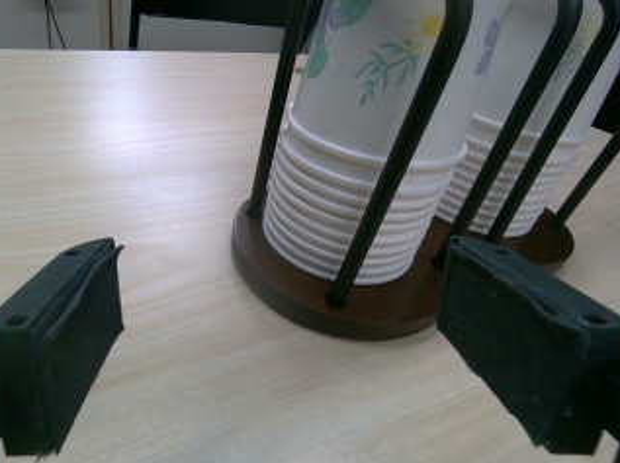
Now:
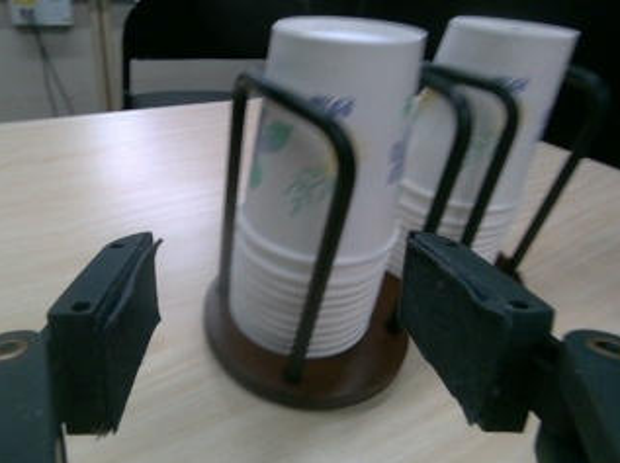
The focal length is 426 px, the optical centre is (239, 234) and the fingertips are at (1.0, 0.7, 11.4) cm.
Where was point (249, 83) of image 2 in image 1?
out of view
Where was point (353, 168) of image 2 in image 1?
[466, 28]
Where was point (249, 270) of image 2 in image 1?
[297, 178]
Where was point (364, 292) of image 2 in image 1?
[426, 209]
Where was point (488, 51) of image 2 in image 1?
out of view
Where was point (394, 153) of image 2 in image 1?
[490, 34]
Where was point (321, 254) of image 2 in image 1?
[393, 154]
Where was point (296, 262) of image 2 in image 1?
[361, 164]
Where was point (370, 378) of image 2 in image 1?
[417, 311]
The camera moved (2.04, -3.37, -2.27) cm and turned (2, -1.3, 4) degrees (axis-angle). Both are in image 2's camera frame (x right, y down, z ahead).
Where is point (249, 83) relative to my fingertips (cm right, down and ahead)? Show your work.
Same point in image 1: out of view, so can't triangulate
Depth ≈ 14.7 cm
Right of the camera = (x - centre x) · depth / focal length = (249 - 239) · 14.7 / 426 = 0.3 cm
Down from the camera = (y - centre y) · depth / focal length = (83 - 234) · 14.7 / 426 = -5.2 cm
From the fingertips = (right, down, depth) - fingertips = (0.3, -5.2, 14.7) - (1.0, 0.7, 11.4) = (-0.7, -5.9, 3.3) cm
Between the fingers? no
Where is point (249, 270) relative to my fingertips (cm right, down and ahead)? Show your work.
Same point in image 1: (297, 178)
Lens distortion: small
Without the rotation = (297, 178) rotated by (-2, 1.3, -4) degrees = (303, 189)
Parallax in y = 189 - 270 = -81 px
Pixels from centre = 189 - 234 = -45 px
Depth = (focal length · move down - pixels from centre · move ahead) / parallax = (426 · (-3.37) - (-45) · (-2.27)) / (-81) = (-1435.62 - 102.15) / (-81) = -1537.77 / (-81) = 19.0 cm
Right of the camera = (x - centre x) · depth / focal length = (249 - 239) · 19.0 / 426 = 0.4 cm
Down from the camera = (y - centre y) · depth / focal length = (270 - 234) · 19.0 / 426 = 1.6 cm
From the fingertips = (right, down, depth) - fingertips = (0.4, 1.6, 19.0) - (1.0, 0.7, 11.4) = (-0.6, 0.9, 7.6) cm
Between the fingers? no
